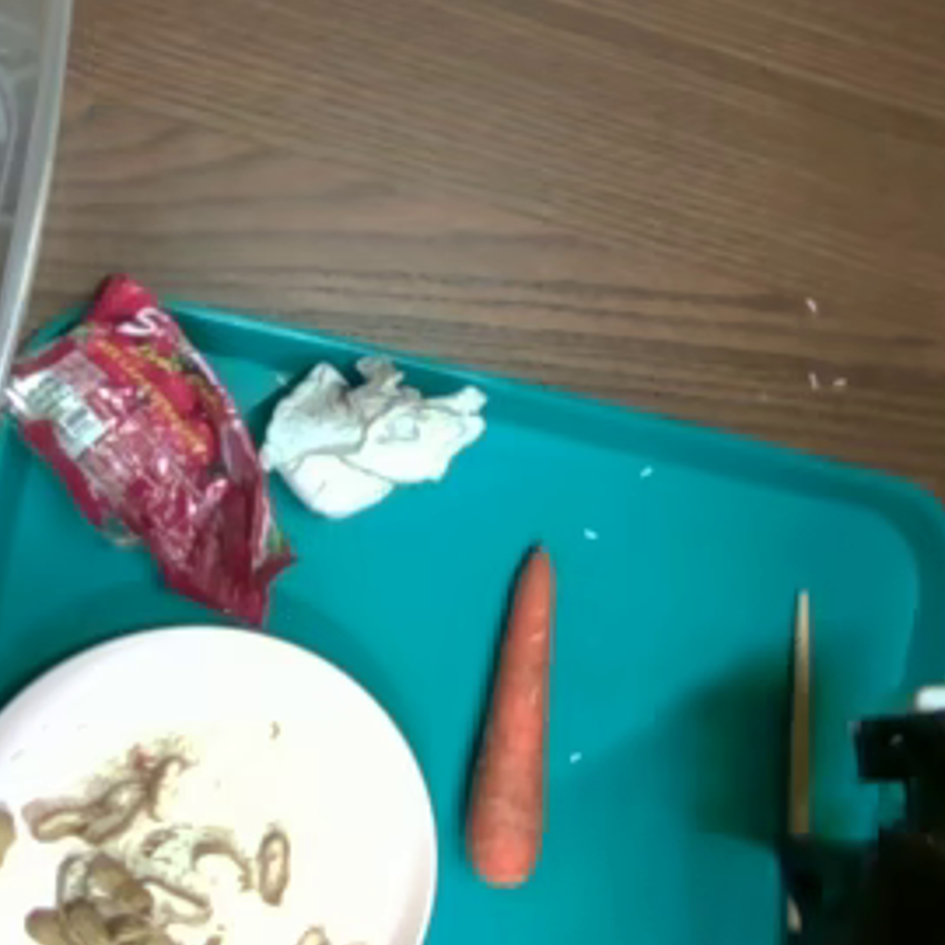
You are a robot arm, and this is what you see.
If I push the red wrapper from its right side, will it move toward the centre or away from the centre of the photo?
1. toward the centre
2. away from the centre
2. away from the centre
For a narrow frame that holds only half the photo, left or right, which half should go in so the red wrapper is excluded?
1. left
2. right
2. right
